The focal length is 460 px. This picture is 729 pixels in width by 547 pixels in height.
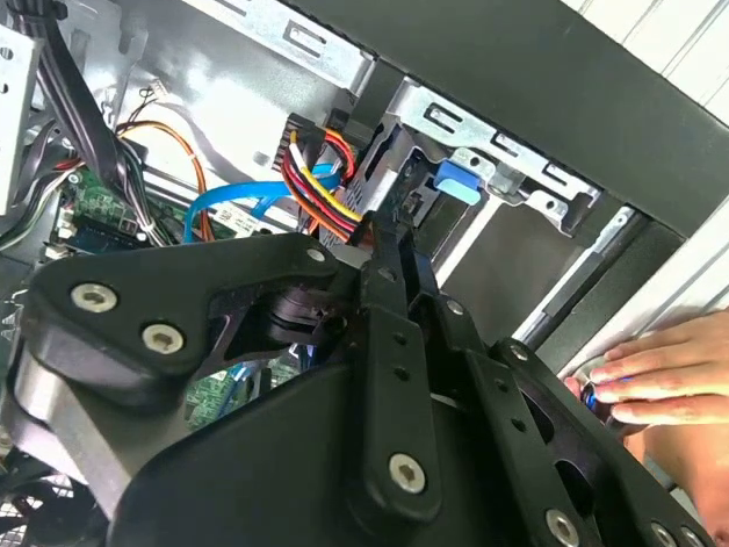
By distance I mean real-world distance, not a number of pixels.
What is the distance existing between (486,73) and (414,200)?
54 mm

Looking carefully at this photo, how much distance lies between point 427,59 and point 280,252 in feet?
0.238

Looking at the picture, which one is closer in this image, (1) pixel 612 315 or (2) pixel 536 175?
(2) pixel 536 175

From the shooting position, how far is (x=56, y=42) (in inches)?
6.09

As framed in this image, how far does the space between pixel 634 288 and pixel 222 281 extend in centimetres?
16.0

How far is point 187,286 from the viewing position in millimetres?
81

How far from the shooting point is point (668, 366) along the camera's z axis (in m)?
0.389

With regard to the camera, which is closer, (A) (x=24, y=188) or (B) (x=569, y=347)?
(B) (x=569, y=347)

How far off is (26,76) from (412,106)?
11.5cm

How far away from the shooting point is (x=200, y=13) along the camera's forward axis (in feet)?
0.874

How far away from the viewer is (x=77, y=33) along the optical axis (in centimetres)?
21.4

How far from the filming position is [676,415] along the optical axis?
385mm

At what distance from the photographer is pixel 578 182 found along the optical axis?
0.523 ft

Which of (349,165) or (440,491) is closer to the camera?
(440,491)

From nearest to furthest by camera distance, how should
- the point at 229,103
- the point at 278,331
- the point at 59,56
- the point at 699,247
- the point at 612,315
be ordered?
1. the point at 278,331
2. the point at 59,56
3. the point at 612,315
4. the point at 229,103
5. the point at 699,247

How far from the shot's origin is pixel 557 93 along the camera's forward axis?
5.46 inches

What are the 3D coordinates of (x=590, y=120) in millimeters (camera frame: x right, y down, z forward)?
(71, -48, 144)

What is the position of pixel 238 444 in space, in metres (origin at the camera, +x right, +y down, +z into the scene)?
(-0.017, 0.024, 0.063)

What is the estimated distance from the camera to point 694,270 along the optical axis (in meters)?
0.400

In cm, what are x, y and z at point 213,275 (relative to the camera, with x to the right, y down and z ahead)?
(-2.9, 0.0, 8.7)

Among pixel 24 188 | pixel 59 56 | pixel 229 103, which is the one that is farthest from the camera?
pixel 229 103

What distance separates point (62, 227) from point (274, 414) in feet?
0.940

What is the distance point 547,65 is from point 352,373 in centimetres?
10.9
